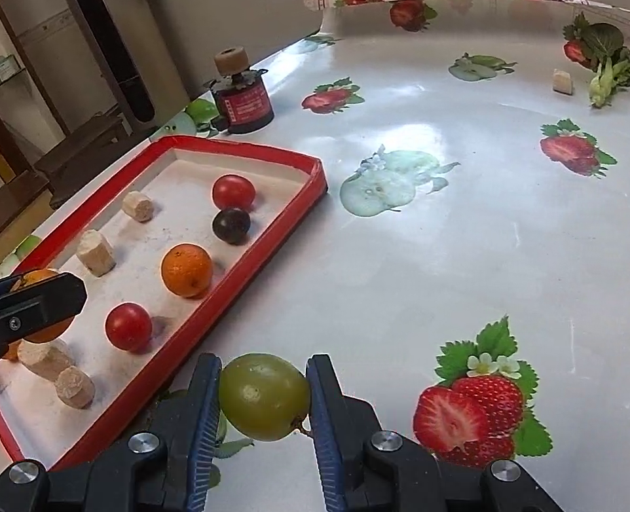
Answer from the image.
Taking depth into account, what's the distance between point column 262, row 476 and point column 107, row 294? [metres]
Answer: The distance is about 0.195 metres.
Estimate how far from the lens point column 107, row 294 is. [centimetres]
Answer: I'd estimate 29.0 centimetres.
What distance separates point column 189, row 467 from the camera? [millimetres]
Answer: Depth: 72 millimetres.
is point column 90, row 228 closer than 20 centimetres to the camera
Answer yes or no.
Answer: no
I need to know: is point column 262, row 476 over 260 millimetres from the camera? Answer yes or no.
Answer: no
